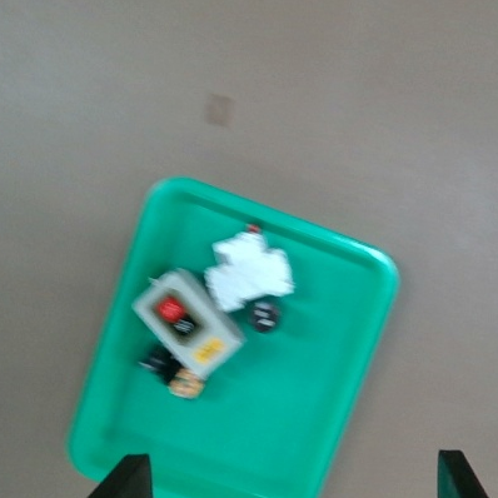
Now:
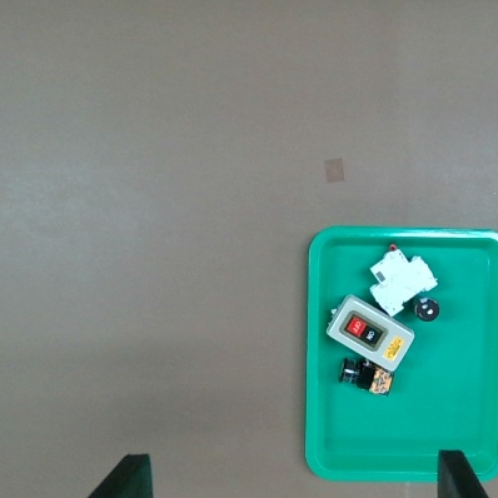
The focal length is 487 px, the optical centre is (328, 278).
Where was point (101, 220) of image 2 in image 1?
out of view
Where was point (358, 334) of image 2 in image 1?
[169, 320]
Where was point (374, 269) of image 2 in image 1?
[218, 248]
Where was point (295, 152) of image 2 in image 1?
[177, 70]
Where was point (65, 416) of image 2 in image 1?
out of view
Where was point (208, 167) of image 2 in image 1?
[61, 49]
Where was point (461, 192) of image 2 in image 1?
[363, 190]
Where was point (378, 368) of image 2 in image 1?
[182, 368]
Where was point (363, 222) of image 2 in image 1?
[233, 186]
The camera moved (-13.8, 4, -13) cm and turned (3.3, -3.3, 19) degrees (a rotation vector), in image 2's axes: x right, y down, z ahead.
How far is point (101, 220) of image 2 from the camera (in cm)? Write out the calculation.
Same point in image 1: out of view, so can't triangulate
Depth by eye ≈ 64.1 cm
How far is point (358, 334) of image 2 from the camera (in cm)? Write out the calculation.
Same point in image 1: (169, 320)
Lens distortion: small
With the camera's turn undone = (169, 320) rotated by (-3.3, 3.3, -19) degrees = (224, 392)
Disparity in x = 224 − 358 = -134 px
Pixels from centre = 224 − 328 = -104 px
Depth = (focal length × move right − pixels from centre × move ahead) ÷ disparity = (487 × (-13.8) − (-104) × (-13)) ÷ (-134) = (-6720.6 − 1352) ÷ (-134) = -8072.6 ÷ (-134) = 60.2 cm
